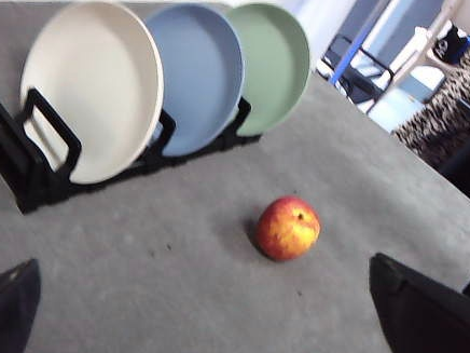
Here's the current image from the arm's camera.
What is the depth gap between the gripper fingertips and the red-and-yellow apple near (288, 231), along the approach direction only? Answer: 39.4 cm
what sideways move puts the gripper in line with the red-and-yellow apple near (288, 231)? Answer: Right 9.5 cm
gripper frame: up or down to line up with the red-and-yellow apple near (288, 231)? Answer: Down
